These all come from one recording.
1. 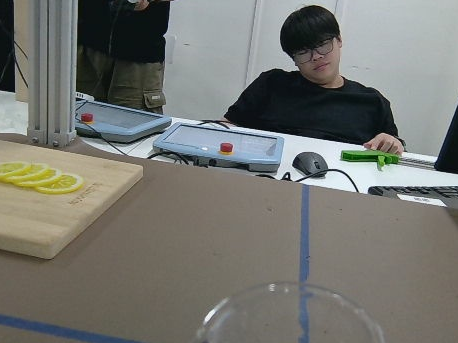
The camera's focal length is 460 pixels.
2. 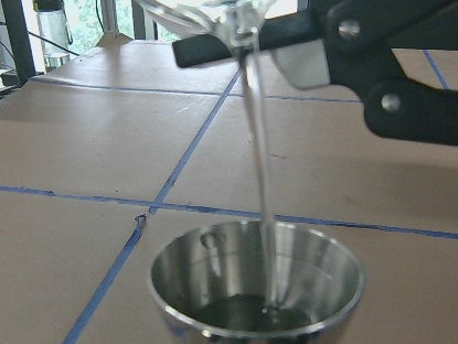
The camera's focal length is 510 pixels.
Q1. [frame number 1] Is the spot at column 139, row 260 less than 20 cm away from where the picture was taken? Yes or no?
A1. no

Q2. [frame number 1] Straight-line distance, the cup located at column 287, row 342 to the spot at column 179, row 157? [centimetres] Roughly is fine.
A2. I get 82 cm.

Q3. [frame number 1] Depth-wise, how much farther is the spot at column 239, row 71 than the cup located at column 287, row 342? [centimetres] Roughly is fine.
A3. 231 cm.

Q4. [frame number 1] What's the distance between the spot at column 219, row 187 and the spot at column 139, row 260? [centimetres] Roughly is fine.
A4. Roughly 22 cm in a straight line.

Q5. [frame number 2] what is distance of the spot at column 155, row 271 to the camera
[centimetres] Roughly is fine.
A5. Depth: 22 cm.

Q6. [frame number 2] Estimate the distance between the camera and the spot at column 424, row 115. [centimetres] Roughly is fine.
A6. I'd estimate 13 cm.

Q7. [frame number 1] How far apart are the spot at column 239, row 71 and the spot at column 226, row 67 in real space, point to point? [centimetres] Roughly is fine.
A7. About 8 cm.

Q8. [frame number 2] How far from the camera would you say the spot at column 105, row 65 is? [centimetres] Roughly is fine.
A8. That's 113 cm.

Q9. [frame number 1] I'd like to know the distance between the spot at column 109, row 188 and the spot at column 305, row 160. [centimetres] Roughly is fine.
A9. Around 61 cm.

